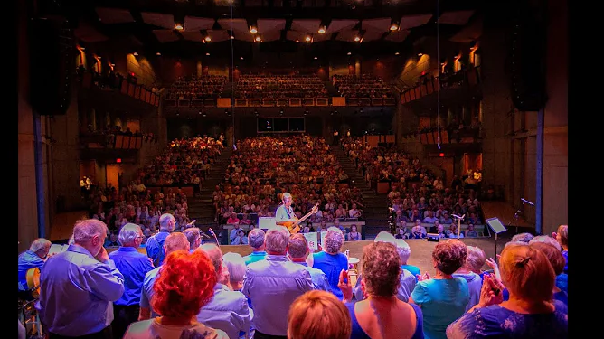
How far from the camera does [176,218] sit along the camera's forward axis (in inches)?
467

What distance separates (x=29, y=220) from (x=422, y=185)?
42.2ft

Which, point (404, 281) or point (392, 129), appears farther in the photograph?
point (392, 129)

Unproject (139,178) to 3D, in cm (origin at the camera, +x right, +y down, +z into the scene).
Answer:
(-653, 36, 1633)

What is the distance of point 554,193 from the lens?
9992mm

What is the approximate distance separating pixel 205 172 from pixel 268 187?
4.83 metres

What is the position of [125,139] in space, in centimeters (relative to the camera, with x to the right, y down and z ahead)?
(-712, -120, 1632)

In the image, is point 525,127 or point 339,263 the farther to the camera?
point 525,127

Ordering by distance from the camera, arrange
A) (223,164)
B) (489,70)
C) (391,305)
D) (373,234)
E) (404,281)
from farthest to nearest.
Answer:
(223,164) > (489,70) > (373,234) > (404,281) > (391,305)

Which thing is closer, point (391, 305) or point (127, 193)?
point (391, 305)

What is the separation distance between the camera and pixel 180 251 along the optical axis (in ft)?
6.29

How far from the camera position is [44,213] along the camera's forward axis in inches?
397

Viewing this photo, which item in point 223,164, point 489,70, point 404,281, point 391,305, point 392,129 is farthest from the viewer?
point 392,129

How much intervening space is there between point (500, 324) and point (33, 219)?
10.3 metres

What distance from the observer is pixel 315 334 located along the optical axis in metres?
1.45

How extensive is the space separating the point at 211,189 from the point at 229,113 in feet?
29.4

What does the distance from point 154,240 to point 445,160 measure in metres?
20.1

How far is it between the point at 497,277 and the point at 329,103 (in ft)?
72.3

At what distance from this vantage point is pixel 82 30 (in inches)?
596

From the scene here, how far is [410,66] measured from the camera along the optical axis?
990 inches

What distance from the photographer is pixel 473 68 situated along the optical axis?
1597 centimetres

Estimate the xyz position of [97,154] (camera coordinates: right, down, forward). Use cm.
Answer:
(-842, -63, 1664)

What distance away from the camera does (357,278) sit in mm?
4086
